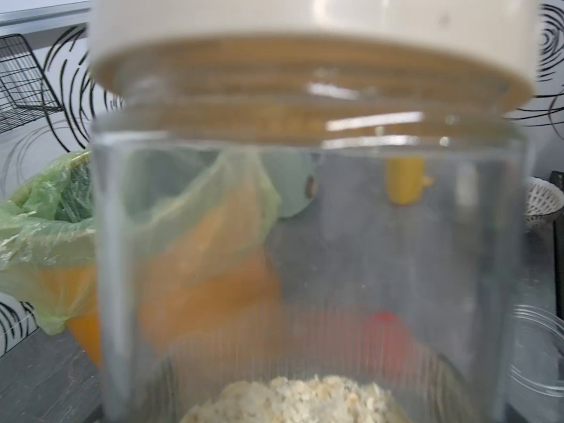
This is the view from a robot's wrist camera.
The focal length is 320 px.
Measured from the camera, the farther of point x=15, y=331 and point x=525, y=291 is point x=15, y=331.
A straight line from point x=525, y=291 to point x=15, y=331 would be 811 mm long.
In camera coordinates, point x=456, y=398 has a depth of 83 mm.
